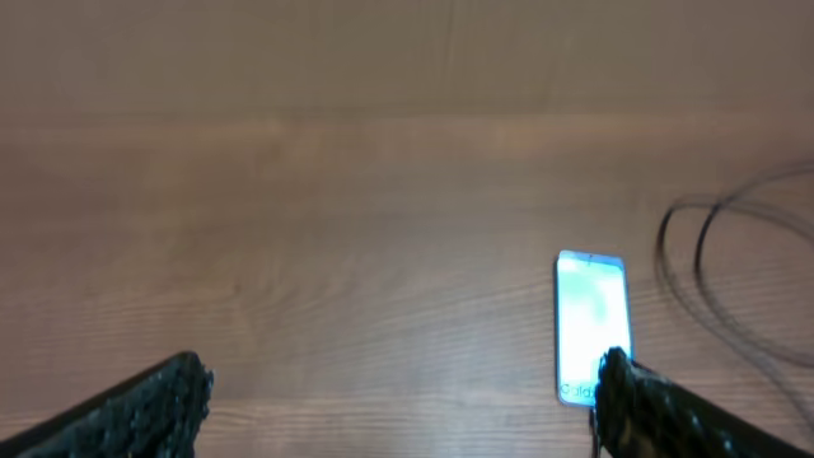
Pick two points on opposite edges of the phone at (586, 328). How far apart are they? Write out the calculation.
True size ≈ 7.8 cm
Opposite edges: (556, 329), (629, 327)
Size in the image = √((629 − 556)² + (329 − 327)²) = 73 px
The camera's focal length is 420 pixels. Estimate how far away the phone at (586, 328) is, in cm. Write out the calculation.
Distance = focal length × true size / size in the image = 420 × 7.8 / 73 = 44.9 cm
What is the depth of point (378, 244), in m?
0.484
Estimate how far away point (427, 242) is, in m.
0.488
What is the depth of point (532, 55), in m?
0.528
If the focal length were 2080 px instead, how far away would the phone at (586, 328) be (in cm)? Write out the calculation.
Distance = focal length × true size / size in the image = 2080 × 7.8 / 73 = 222.2 cm
